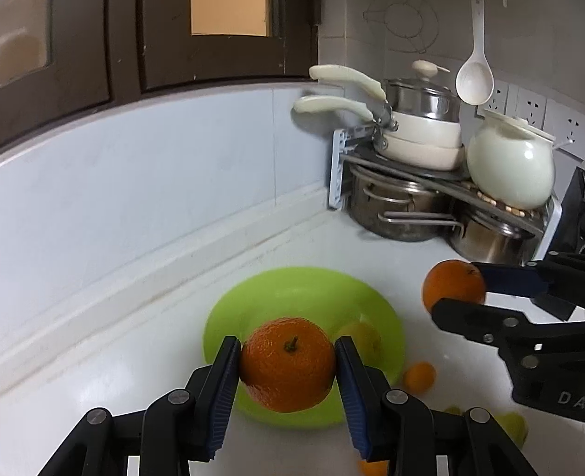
hey which is further back, point x=478, y=361 or point x=285, y=131
Reply in plain English. Point x=285, y=131 sits farther back.
Estimate how far from the lens point x=277, y=373 is. In m, please. Reply in plain English. Around 0.092 metres.
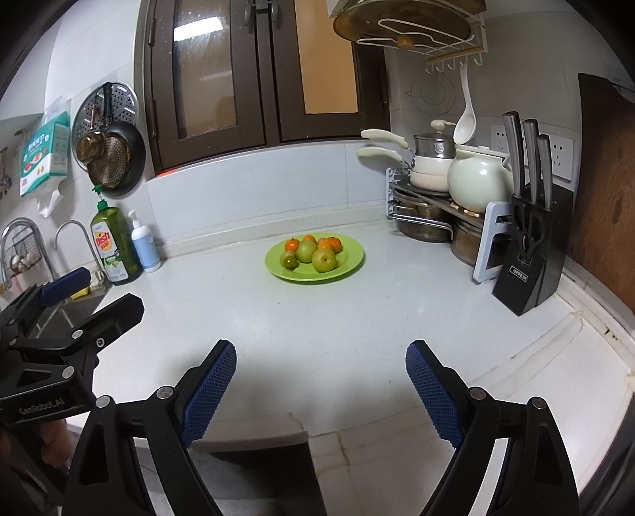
hey which is further back, point x=382, y=470 or point x=256, y=67
Reply in plain English. Point x=256, y=67 sits farther back.
Estimate how far from the lens point x=423, y=278 is. In m, please. Reply in plain English. Around 0.463 metres.
